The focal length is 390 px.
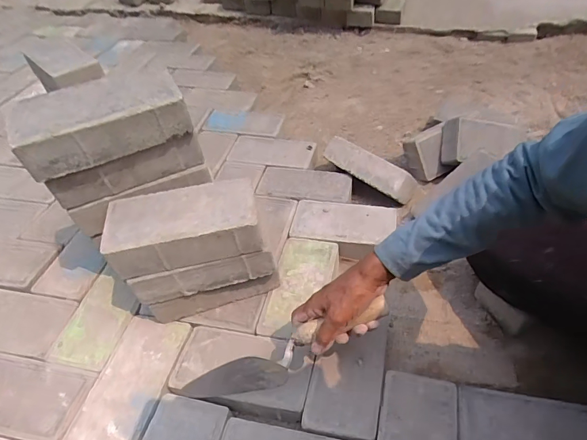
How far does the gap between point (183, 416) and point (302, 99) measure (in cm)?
97.6

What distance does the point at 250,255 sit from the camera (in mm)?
585

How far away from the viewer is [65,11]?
189.4 centimetres

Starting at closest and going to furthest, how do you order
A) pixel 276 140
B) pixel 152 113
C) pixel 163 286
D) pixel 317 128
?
pixel 152 113 < pixel 163 286 < pixel 276 140 < pixel 317 128

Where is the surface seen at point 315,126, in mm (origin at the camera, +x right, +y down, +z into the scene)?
(70, -273, 1139)

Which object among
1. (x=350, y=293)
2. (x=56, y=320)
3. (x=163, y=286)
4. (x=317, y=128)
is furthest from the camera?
(x=317, y=128)

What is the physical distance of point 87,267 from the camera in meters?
0.760

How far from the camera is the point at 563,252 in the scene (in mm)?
523

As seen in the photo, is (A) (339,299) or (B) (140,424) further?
(B) (140,424)

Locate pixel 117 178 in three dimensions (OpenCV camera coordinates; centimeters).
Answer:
(-25.0, -5.9, 58.8)

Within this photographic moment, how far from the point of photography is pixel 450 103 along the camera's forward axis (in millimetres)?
1230

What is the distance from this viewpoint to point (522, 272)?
1.805 feet

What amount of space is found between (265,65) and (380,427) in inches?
49.69

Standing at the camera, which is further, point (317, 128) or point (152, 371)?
point (317, 128)

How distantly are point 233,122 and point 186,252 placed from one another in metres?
0.562

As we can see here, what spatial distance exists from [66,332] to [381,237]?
572 mm

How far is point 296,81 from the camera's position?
4.426ft

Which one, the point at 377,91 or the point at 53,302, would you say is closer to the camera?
the point at 53,302

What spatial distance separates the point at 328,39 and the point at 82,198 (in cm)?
119.6

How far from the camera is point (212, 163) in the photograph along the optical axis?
0.946 metres

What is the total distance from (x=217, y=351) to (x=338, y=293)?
0.255 m

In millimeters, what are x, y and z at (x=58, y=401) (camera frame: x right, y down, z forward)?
(-341, 268, 598)

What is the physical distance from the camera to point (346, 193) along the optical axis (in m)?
0.847
